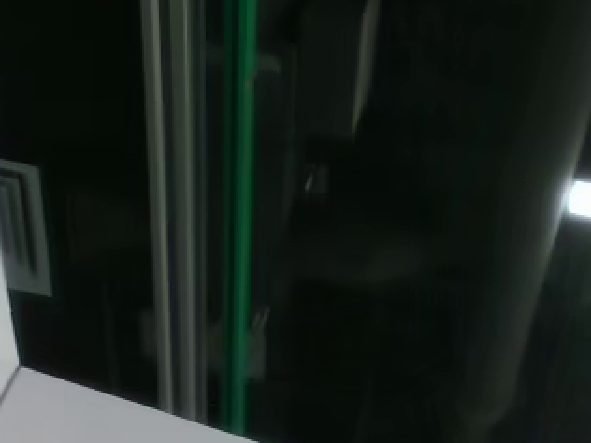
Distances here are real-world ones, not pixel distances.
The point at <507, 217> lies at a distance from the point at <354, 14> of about 82.7 cm.
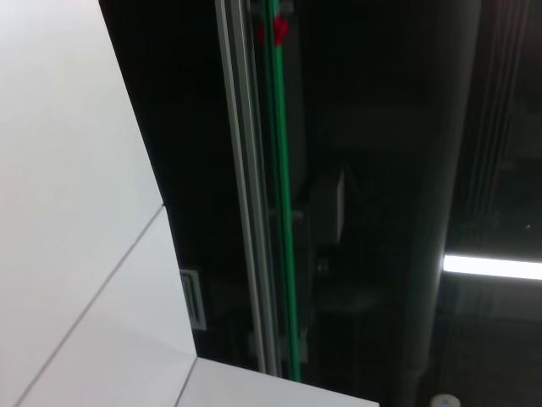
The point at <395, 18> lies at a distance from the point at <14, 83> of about 196.8 cm.
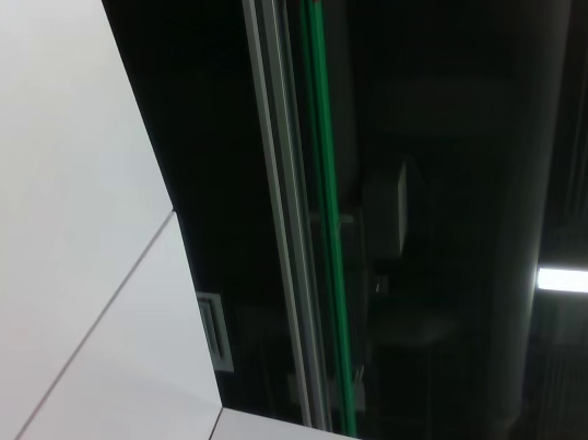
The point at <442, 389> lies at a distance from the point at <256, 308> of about 123.0 cm.
